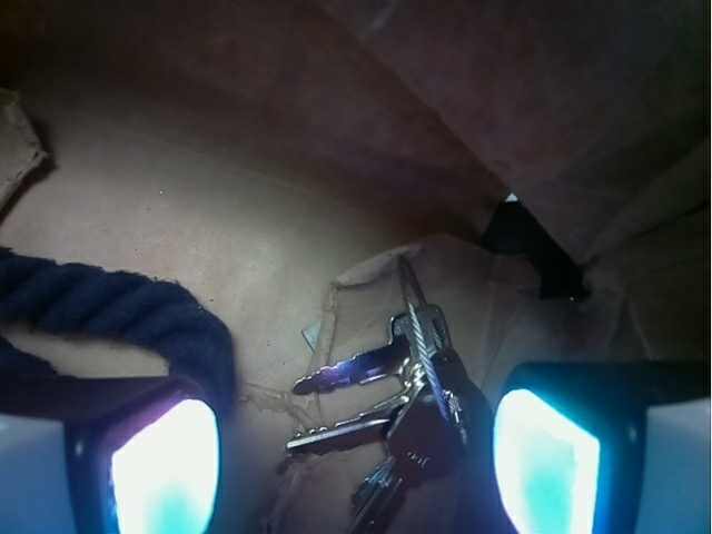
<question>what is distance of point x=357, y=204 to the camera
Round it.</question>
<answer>About 12 cm from the camera.</answer>
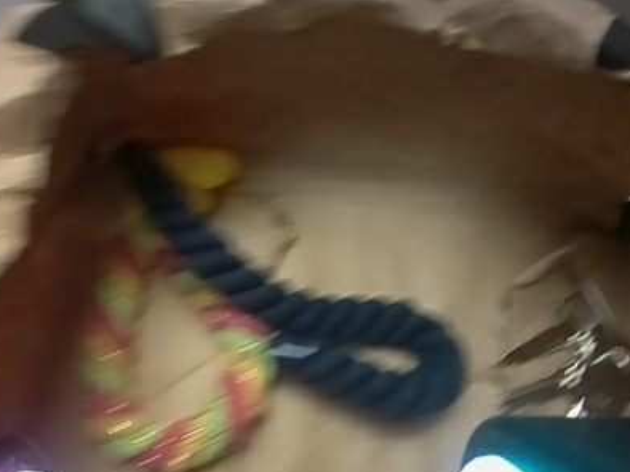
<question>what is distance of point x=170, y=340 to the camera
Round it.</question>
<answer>About 21 cm from the camera.</answer>
